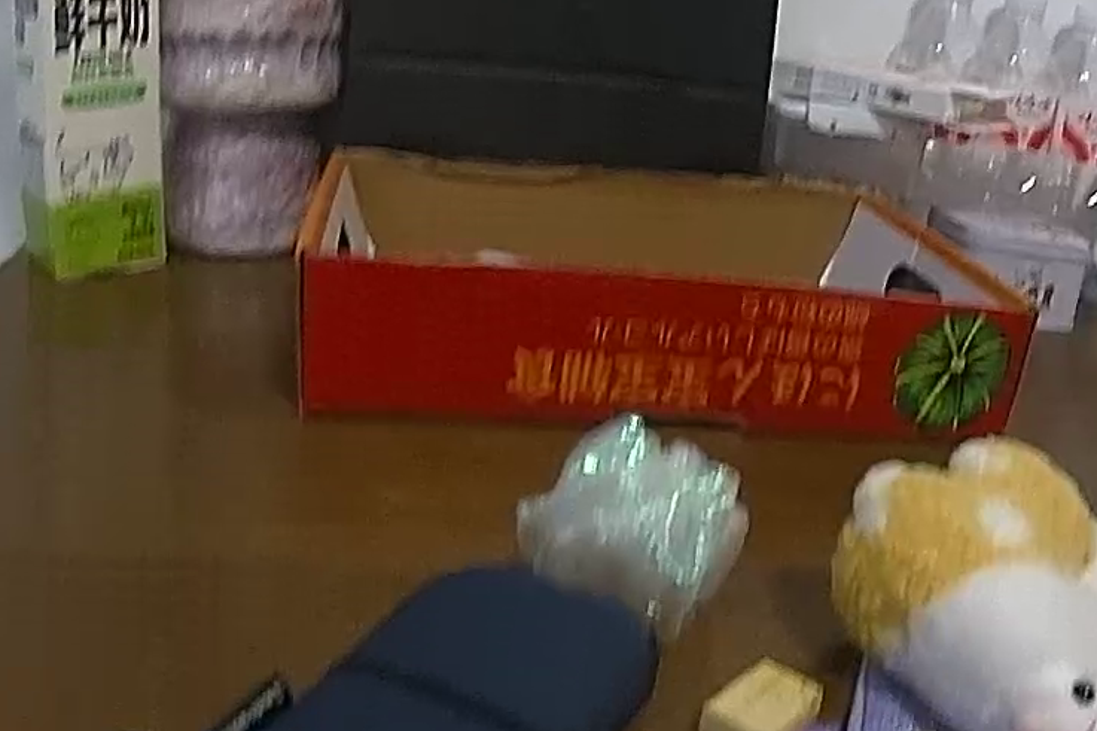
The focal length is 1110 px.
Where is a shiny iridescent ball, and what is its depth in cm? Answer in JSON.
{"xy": [637, 520], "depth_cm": 31.2}
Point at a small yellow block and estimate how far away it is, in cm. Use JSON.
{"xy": [759, 709], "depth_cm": 28.8}
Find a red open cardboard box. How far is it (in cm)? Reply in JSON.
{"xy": [652, 356], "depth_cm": 45.7}
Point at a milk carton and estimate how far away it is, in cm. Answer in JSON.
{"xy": [90, 103], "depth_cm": 56.7}
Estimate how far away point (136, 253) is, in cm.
62.3
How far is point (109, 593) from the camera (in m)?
0.332
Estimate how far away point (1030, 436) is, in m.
0.514
